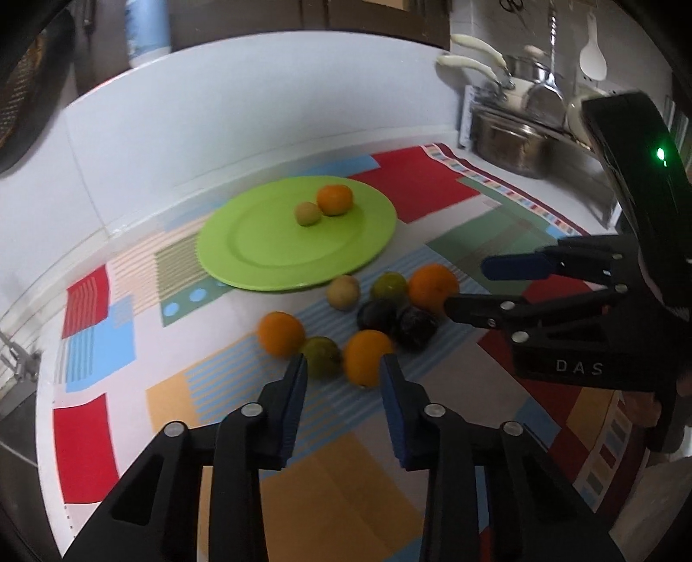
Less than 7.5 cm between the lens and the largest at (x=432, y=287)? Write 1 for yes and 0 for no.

0

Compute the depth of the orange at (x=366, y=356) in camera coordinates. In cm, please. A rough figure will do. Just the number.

15

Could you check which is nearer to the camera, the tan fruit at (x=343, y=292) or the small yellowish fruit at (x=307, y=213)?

tan fruit

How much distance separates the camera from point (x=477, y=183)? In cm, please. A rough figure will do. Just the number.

38

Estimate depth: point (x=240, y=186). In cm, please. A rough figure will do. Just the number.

33

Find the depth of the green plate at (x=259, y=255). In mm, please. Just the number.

253

